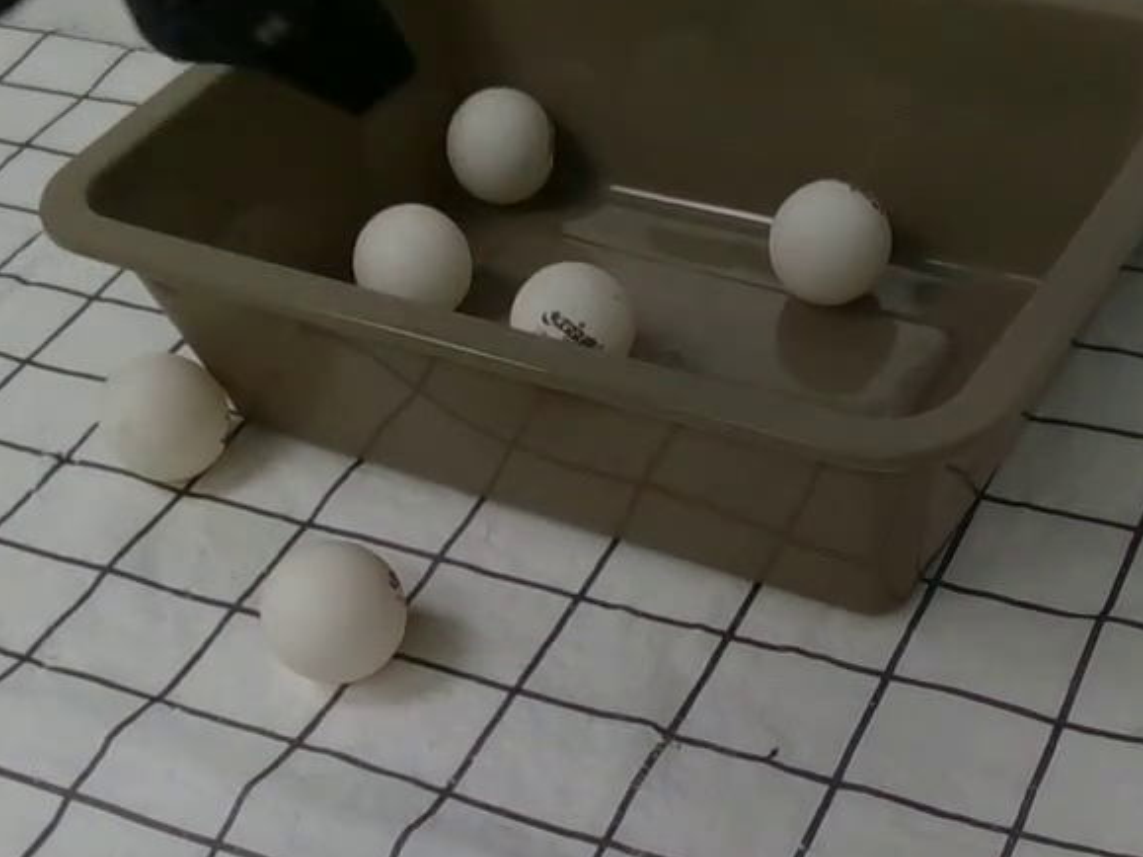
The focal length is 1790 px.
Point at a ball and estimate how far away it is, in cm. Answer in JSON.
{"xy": [826, 230], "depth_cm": 59.5}
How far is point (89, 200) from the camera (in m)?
0.551
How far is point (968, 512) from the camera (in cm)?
54.4
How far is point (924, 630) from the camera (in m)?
0.512
